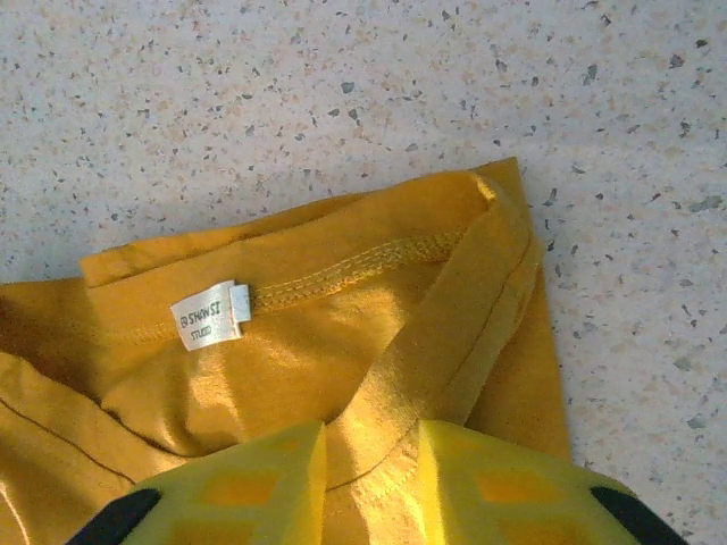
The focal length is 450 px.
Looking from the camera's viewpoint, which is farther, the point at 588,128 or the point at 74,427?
the point at 74,427

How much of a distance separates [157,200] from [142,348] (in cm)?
5.7

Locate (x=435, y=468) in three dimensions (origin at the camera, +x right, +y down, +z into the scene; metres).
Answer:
(0.012, 0.032, 0.073)

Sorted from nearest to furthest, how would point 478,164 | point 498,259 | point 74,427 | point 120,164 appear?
point 498,259 → point 478,164 → point 74,427 → point 120,164

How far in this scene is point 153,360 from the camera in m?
0.153

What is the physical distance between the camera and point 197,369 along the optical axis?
142mm

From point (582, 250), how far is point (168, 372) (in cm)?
13.5

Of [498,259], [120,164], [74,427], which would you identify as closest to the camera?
[498,259]

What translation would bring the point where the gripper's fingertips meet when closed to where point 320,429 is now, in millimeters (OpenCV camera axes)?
(-10, -5, -6)

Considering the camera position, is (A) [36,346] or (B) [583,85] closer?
(B) [583,85]

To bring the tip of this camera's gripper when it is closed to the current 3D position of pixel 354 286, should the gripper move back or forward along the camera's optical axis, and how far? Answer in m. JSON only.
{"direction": "forward", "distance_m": 0.036}

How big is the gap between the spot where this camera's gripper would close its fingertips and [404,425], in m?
0.015

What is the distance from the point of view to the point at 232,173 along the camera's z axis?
0.527 ft

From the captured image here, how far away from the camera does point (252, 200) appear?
0.159 metres

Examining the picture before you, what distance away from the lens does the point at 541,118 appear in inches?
5.00

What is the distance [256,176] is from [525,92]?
9.2cm

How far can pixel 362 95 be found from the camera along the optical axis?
142 millimetres

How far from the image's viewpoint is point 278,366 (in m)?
0.133

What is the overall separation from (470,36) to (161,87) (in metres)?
0.113

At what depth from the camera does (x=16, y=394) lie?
15.6 cm

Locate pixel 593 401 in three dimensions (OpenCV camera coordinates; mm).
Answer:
(68, 37, 131)

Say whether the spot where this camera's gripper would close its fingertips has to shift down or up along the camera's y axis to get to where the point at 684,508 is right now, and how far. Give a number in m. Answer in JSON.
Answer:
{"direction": "down", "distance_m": 0.032}

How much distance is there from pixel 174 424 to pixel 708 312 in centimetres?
16.0

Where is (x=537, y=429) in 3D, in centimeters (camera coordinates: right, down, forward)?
(4.8, 4.3, 12.4)

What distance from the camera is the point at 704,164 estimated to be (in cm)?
11.6

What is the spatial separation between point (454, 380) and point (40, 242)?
0.630 feet
